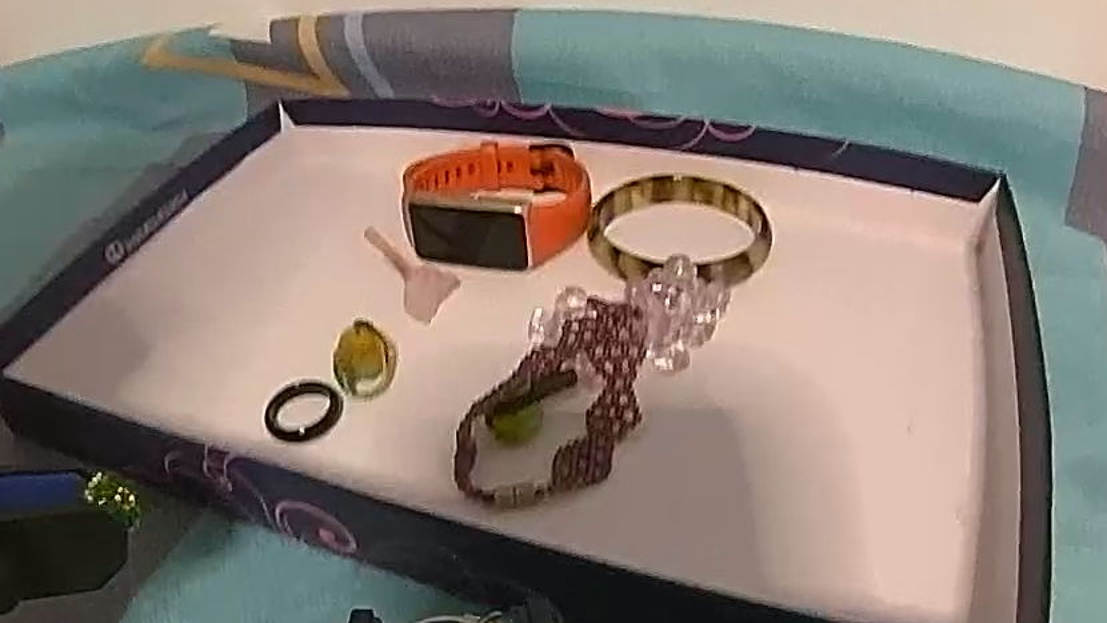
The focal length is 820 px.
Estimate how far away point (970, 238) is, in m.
0.234
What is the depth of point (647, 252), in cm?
26.1
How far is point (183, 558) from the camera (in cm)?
20.7
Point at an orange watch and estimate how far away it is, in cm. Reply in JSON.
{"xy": [500, 204], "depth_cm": 25.2}
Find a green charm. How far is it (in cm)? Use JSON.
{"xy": [107, 494], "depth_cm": 15.6}
